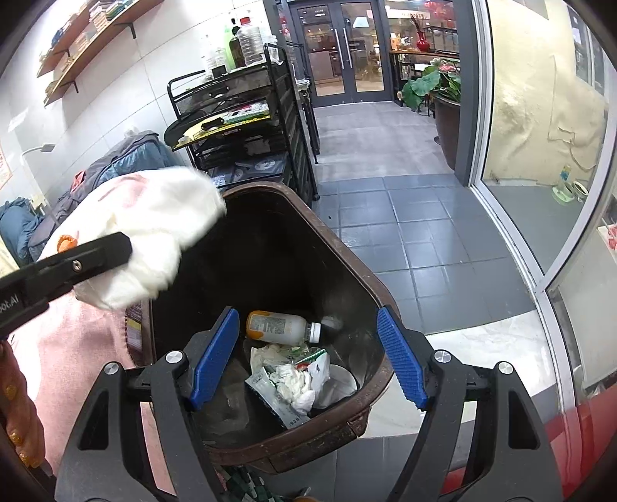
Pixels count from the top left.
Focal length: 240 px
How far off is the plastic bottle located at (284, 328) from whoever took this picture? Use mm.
425 mm.
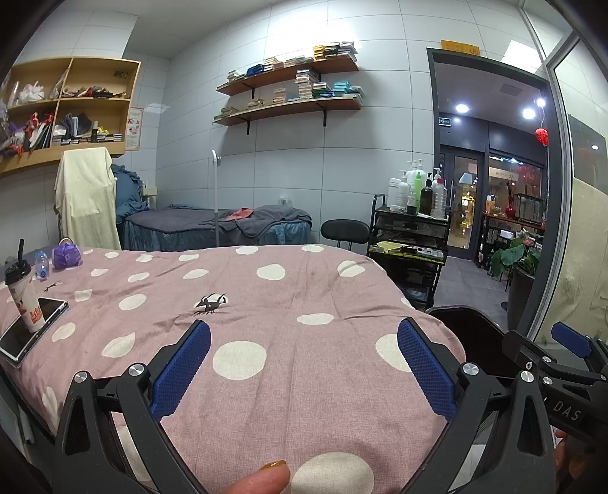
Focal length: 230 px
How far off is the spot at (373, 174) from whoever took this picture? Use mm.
1374 mm.
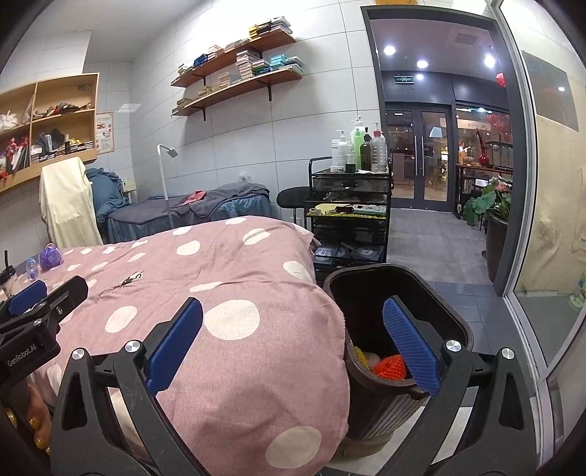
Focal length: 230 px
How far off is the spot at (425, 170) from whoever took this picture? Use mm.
3642 mm.
